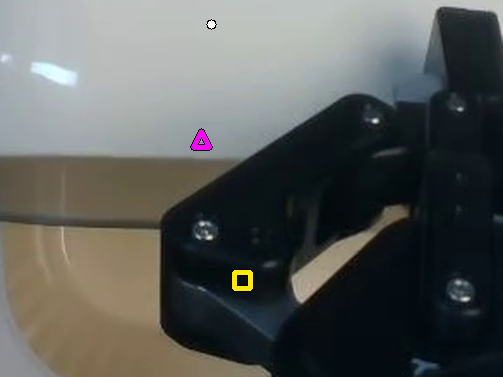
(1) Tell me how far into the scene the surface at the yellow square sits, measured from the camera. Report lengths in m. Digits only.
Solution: 0.156
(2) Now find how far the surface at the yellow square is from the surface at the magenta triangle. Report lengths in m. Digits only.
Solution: 0.122
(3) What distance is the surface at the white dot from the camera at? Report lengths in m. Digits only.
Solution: 0.275
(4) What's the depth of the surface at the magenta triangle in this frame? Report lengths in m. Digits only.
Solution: 0.275
